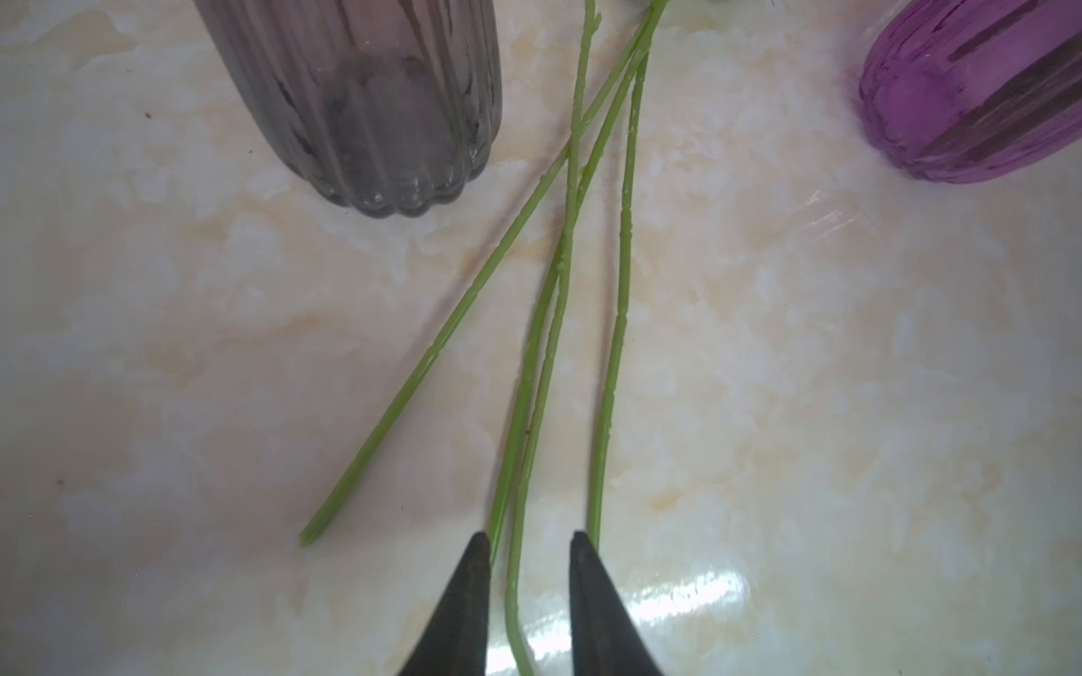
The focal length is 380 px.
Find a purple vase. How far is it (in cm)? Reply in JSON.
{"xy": [366, 83], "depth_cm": 11.7}
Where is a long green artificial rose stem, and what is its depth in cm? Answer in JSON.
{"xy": [321, 519], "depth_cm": 15.6}
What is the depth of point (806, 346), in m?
0.200
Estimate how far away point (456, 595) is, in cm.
7.2
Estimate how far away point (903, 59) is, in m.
0.201
